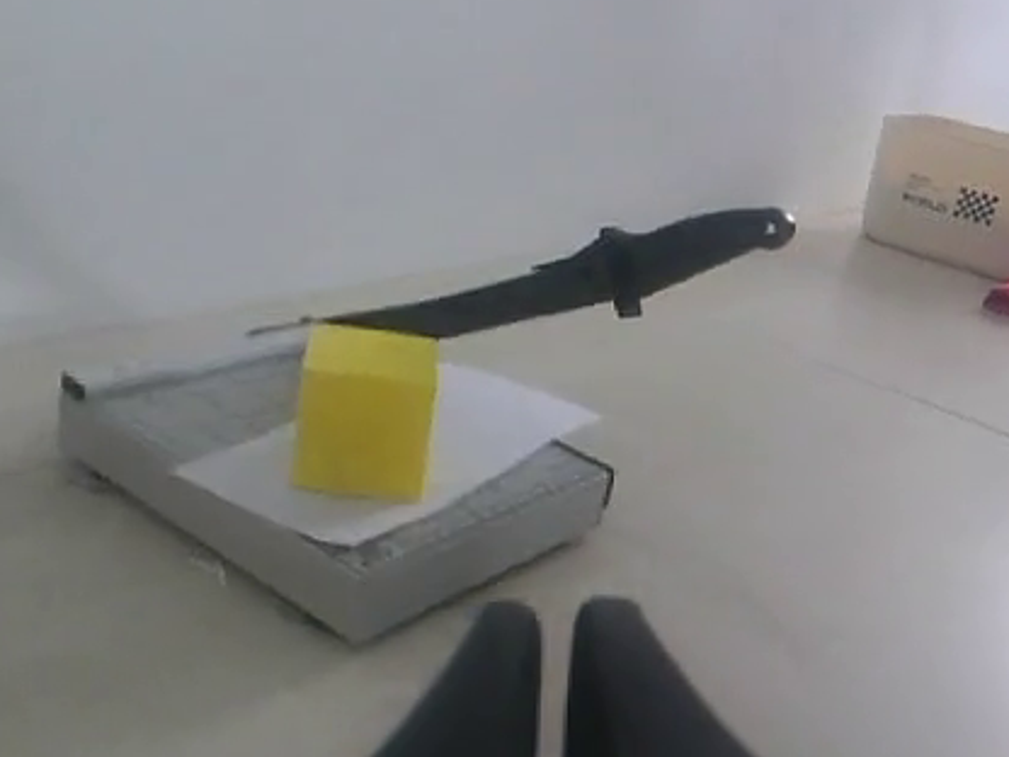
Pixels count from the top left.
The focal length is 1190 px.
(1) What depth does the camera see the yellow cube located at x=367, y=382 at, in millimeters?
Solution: About 543 millimeters
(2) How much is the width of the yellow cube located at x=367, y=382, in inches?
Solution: About 2.4 inches
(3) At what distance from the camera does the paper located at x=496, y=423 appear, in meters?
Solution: About 0.660 meters
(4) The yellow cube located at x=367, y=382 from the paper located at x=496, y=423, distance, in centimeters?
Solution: About 12.9 centimeters
